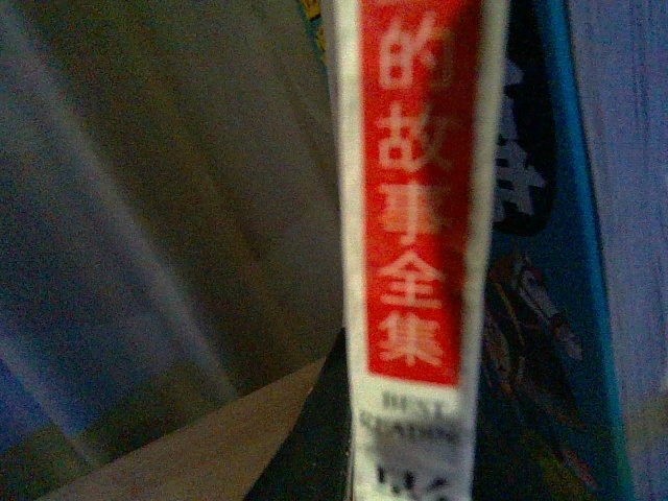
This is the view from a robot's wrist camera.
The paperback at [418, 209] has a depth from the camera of 5.9 cm.
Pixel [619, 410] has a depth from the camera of 9.7 cm.
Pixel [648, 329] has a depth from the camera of 9.3 cm.
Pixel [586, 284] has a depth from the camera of 8.7 cm.
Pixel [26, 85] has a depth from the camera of 30.8 cm.
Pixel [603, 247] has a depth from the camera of 8.3 cm.
